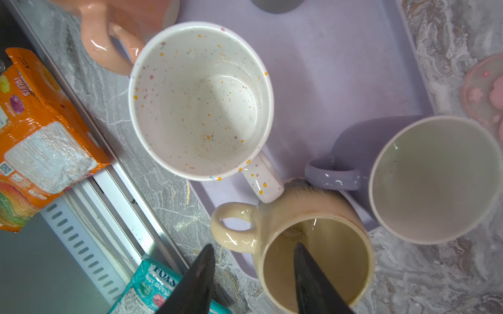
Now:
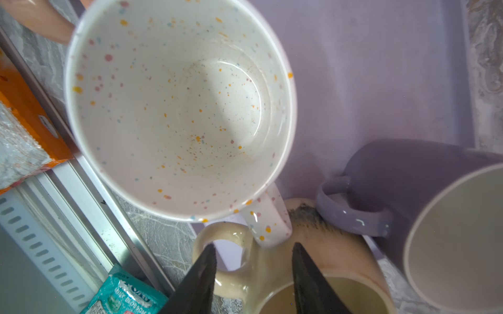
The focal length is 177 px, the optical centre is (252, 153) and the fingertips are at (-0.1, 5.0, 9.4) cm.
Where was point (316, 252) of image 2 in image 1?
[304, 204]
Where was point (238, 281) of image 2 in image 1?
[248, 237]
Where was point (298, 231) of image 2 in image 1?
[290, 194]
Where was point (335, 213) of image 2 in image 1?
[320, 178]
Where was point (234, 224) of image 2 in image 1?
[242, 203]
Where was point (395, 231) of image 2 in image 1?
[363, 183]
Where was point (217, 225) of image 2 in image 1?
[228, 205]
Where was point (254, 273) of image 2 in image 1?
[259, 227]
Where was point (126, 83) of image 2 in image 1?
[159, 94]
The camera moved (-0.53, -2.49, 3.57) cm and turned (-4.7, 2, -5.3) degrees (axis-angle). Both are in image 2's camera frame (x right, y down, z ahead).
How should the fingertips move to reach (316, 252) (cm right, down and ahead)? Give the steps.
Same point in image 1: (304, 204)
Lens distortion: small
Corrected for the turn = (304, 204) rotated by (4.7, -2, 5.3) degrees = (292, 192)
Parallax in y = 192 - 252 = -60 px
Pixels from centre = 192 - 153 = 39 px
Depth = (focal length * move down - pixels from centre * move ahead) / parallax = (177 * (-2.49) - 39 * 3.57) / (-60) = (-440.73 - 139.23) / (-60) = -579.96 / (-60) = 9.7 cm
Right of the camera ≈ 3.5 cm
Down from the camera ≈ 5.1 cm
Offset = (right, down, depth) - fingertips = (3.5, 5.1, 9.7) - (-0.1, 5.0, 9.4) = (3.6, 0.1, 0.3) cm
Between the fingers? maybe
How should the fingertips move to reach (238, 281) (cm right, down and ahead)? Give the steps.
Same point in image 1: (248, 237)
Lens distortion: small
Corrected for the turn = (248, 237) rotated by (4.7, -2, 5.3) degrees = (235, 219)
Parallax in y = 219 - 281 = -62 px
Pixels from centre = 219 - 153 = 66 px
Depth = (focal length * move down - pixels from centre * move ahead) / parallax = (177 * (-2.49) - 66 * 3.57) / (-62) = (-440.73 - 235.62) / (-62) = -676.35 / (-62) = 10.9 cm
Right of the camera ≈ -0.9 cm
Down from the camera ≈ 7.4 cm
Offset = (right, down, depth) - fingertips = (-0.9, 7.4, 10.9) - (-0.1, 5.0, 9.4) = (-0.8, 2.4, 1.5) cm
Between the fingers? no
